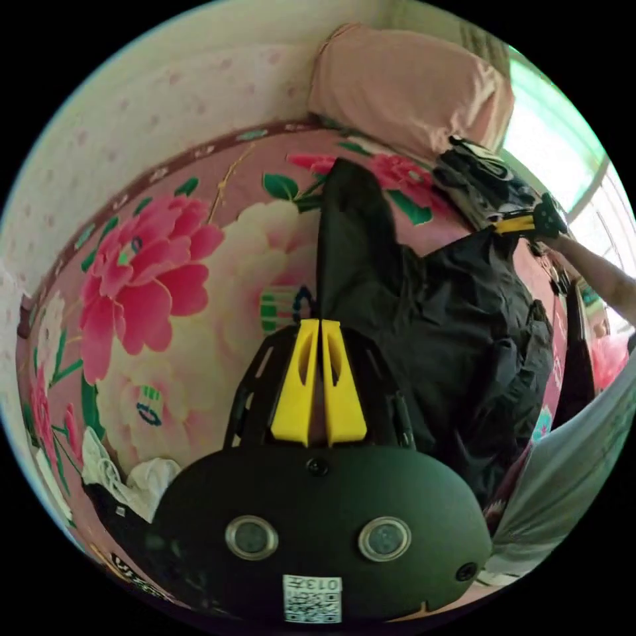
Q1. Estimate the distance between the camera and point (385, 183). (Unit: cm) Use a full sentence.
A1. By my estimate, point (385, 183) is 50.2 cm from the camera.

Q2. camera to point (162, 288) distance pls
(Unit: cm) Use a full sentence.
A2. Point (162, 288) is at a depth of 30.6 cm.

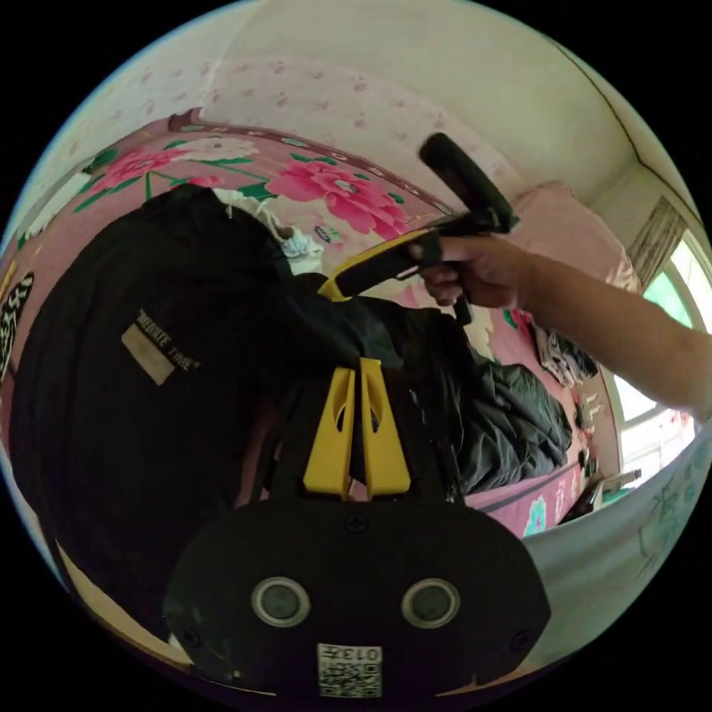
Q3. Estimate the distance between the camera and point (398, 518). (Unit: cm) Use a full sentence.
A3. By my estimate, point (398, 518) is 4.6 cm from the camera.

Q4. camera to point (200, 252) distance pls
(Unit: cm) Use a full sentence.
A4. Point (200, 252) is at a depth of 22.2 cm.

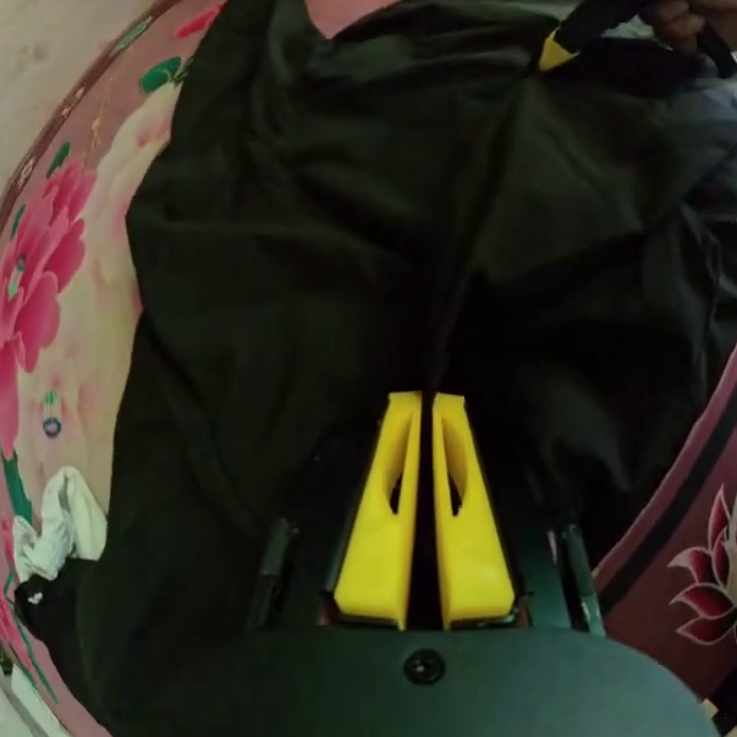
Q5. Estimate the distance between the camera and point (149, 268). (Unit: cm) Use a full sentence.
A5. By my estimate, point (149, 268) is 22.8 cm from the camera.

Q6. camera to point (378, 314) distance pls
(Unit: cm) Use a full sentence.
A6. Point (378, 314) is at a depth of 20.5 cm.

